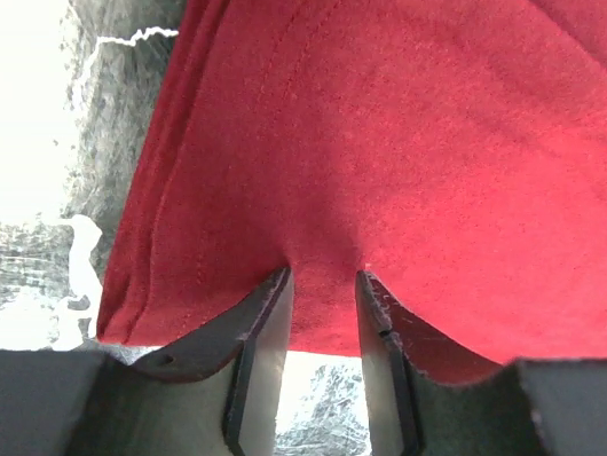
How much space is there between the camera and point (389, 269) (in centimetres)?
16.1

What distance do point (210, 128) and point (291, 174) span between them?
2.7 centimetres

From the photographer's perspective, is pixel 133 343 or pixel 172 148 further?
pixel 133 343

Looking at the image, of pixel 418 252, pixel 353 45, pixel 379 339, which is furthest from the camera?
pixel 418 252

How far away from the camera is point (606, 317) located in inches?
8.31

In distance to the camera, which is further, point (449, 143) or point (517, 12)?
point (449, 143)

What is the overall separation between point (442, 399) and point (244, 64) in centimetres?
9.2

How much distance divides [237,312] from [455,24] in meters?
0.093

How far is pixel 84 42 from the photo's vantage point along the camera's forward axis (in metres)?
0.101

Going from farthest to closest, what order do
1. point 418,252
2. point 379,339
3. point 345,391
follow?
point 345,391 → point 418,252 → point 379,339

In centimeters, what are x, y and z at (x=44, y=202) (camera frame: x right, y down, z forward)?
(-6.7, -0.7, 11.9)

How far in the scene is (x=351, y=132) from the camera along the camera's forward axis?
0.127 m

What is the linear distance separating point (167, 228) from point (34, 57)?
5.2 cm

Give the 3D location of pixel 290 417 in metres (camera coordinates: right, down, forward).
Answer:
(-0.006, 0.085, 0.202)

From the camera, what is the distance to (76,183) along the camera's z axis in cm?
11.8

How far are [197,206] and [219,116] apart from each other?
2.7cm

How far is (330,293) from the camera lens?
15.9cm

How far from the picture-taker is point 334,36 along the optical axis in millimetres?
111

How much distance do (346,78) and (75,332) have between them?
114 millimetres

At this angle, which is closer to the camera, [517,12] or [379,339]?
[379,339]

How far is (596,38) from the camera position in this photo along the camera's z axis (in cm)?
12.9

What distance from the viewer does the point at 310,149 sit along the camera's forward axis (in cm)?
12.7

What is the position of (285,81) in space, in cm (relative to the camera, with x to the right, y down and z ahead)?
(-0.4, -3.8, 11.5)
